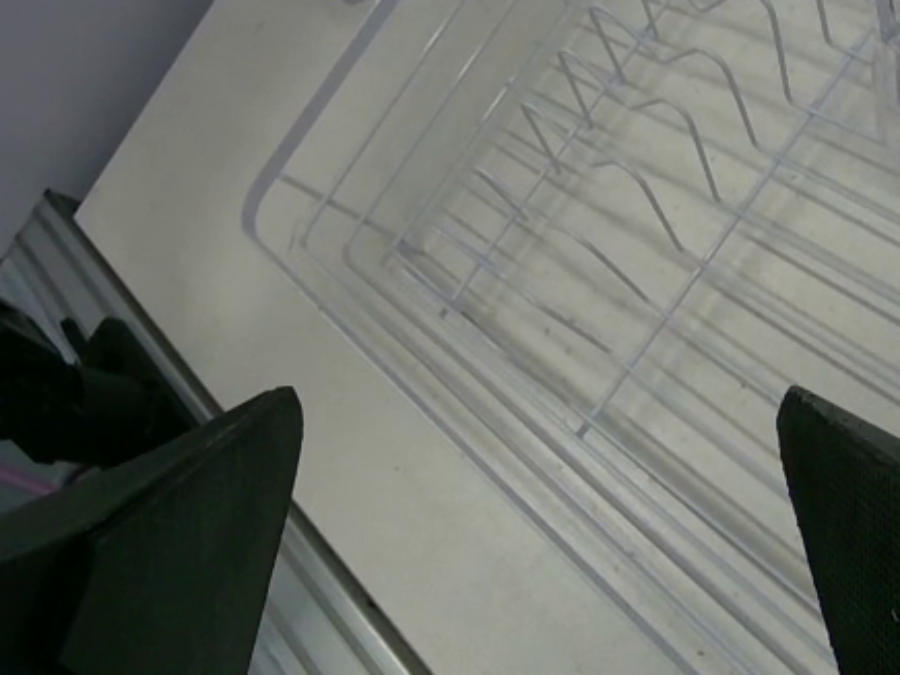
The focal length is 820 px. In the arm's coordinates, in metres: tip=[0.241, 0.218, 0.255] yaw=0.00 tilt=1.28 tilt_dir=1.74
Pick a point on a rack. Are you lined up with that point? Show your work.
Rack: pixel (622, 217)
Going straight down, the gripper lands at: (814, 500)
Gap right in the image ~ -0.083 m
Gap up in the image ~ 0.151 m
Image right, in the arm's axes = (cos(yaw), sin(yaw)) = (cos(0.00), sin(0.00)) = (1.000, 0.000)
Image up, in the arm's axes = (-sin(yaw), cos(yaw)) = (0.000, 1.000)
Move = gap right * image right + gap up * image up = -0.083 * (1.000, 0.000) + 0.151 * (0.000, 1.000) = (-0.083, 0.151) m
New position = tip + move = (0.241, 0.218) + (-0.083, 0.151) = (0.158, 0.369) m
Length of the move = sqrt((-0.083)**2 + 0.151**2) = 0.172 m
Lined up (within 0.02 m)? 0.172 >= 0.02, so no
